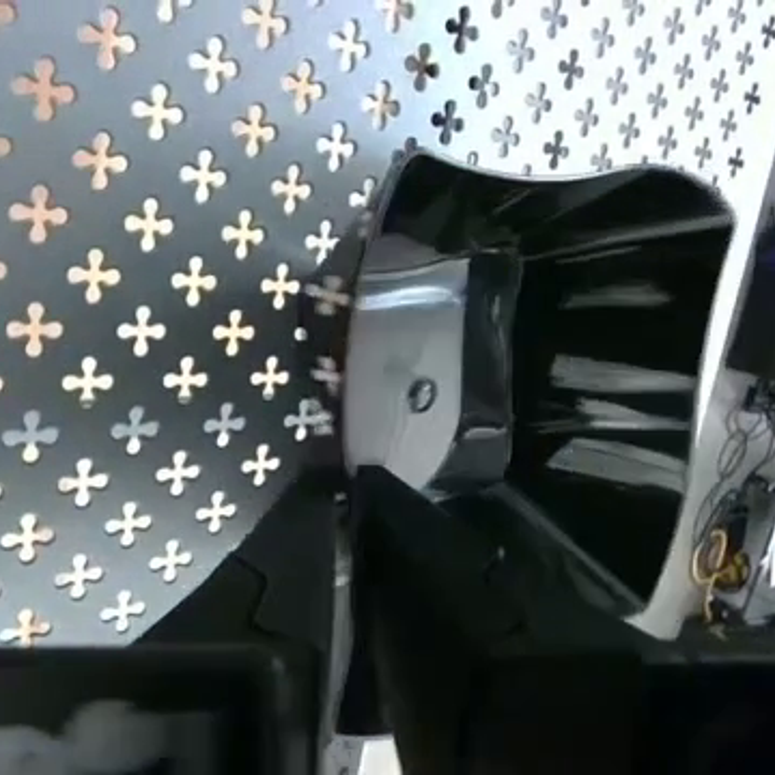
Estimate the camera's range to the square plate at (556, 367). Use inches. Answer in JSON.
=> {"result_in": 5.9}
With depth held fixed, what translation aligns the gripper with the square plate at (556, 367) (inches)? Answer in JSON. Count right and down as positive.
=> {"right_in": 1.8, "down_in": -0.2}
